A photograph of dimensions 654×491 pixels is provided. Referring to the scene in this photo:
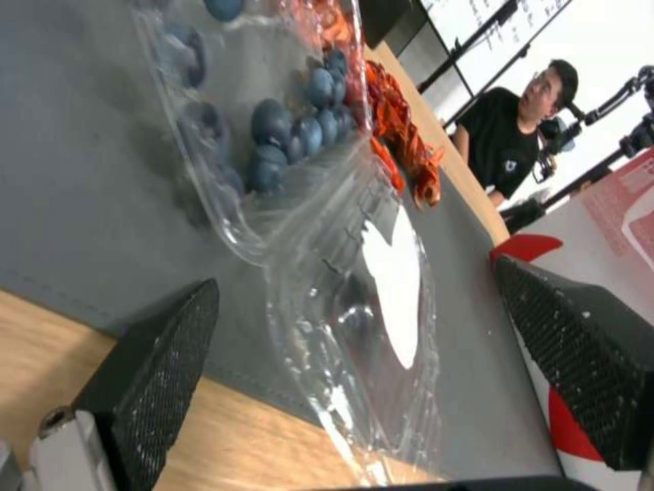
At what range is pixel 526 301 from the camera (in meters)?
0.10

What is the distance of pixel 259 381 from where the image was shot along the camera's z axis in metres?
0.13

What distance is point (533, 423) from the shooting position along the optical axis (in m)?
0.37

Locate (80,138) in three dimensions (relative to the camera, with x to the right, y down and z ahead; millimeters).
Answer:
(-83, -28, 111)

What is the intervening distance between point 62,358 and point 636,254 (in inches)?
20.76

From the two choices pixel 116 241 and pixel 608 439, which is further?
pixel 116 241

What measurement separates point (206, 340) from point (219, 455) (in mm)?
28

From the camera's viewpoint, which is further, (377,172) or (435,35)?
(435,35)

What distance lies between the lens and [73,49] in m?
0.12

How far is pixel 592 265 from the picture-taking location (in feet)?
1.36

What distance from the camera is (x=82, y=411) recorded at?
66mm

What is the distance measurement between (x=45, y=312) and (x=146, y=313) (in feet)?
0.08

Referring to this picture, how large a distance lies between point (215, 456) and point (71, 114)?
99 mm

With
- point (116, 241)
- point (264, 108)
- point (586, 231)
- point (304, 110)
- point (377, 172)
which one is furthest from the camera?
point (586, 231)

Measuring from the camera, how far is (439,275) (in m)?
0.33

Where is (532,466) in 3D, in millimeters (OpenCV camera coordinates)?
(202, 158, 316)

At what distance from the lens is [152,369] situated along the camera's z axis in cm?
7.8

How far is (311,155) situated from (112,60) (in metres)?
0.11

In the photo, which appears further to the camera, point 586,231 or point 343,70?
point 586,231

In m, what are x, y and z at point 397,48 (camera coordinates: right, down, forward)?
(0.595, -1.224, 2.669)

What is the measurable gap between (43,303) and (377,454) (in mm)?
135

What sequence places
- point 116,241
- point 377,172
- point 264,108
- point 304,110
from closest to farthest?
1. point 116,241
2. point 264,108
3. point 304,110
4. point 377,172

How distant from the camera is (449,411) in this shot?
0.759 ft
